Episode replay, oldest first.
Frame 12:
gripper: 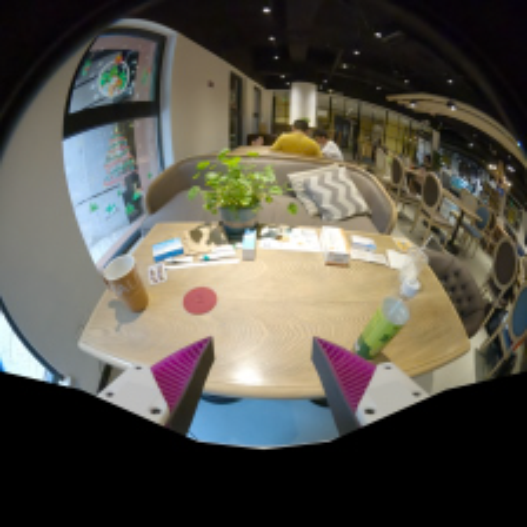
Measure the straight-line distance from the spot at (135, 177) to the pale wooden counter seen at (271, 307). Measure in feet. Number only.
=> 5.1
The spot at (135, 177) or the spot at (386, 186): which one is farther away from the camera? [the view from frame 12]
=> spot at (386, 186)
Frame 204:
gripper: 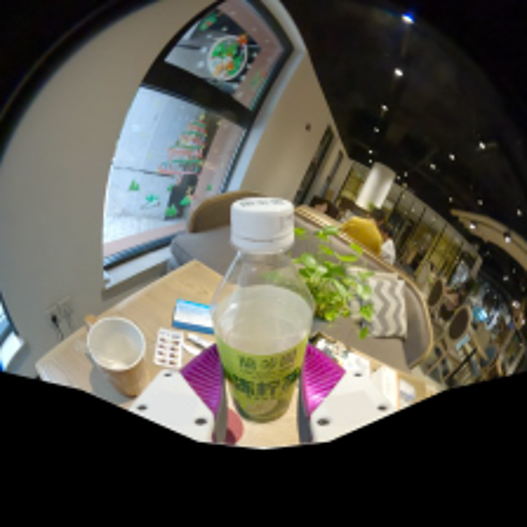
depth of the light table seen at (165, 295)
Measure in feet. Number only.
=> 1.6
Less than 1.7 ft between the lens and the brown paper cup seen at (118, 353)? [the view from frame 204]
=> yes
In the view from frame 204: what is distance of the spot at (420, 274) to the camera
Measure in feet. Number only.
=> 10.4
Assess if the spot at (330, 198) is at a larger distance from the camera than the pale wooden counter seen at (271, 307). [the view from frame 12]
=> yes
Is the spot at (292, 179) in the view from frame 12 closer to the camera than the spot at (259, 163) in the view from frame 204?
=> yes
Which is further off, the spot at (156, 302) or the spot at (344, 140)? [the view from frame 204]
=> spot at (344, 140)
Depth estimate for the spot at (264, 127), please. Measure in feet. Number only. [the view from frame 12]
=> 16.7
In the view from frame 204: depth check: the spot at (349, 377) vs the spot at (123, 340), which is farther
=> spot at (123, 340)
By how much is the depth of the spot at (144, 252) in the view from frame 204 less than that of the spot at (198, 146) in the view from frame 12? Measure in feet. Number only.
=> 3.3
